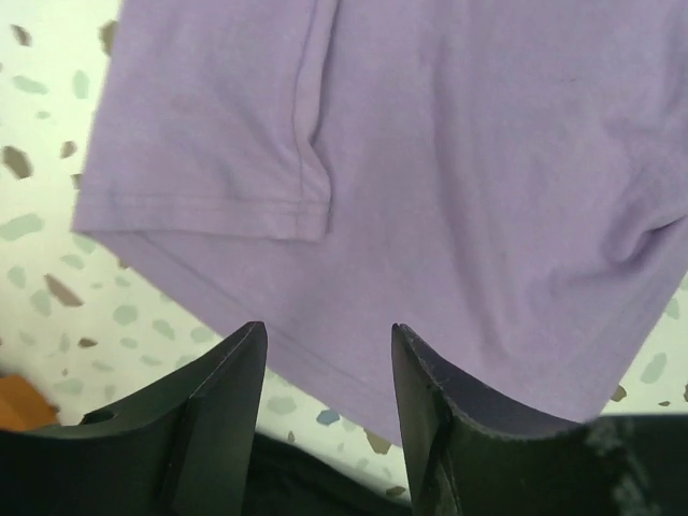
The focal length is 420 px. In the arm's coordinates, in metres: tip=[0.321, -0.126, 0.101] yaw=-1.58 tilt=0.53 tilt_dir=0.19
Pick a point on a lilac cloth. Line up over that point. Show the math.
Lilac cloth: pixel (333, 171)
Spot straight below the gripper: (353, 252)
Error right in the image: about -0.010 m
Error up in the image: about 0.045 m
Image right, in the arm's axes = (cos(yaw), sin(yaw)) = (cos(-1.58), sin(-1.58)) = (-0.009, -1.000)
Image up, in the arm's axes = (-sin(yaw), cos(yaw)) = (1.000, -0.009)
Move = error right * image right + error up * image up = -0.010 * (-0.009, -1.000) + 0.045 * (1.000, -0.009) = (0.045, 0.010) m
Goal = tip + move = (0.321, -0.126) + (0.045, 0.010) = (0.366, -0.116) m
Distance to move = sqrt(0.045^2 + 0.010^2) = 0.046 m
Lined up before the move (within 0.02 m)? 0.046 >= 0.02, so no
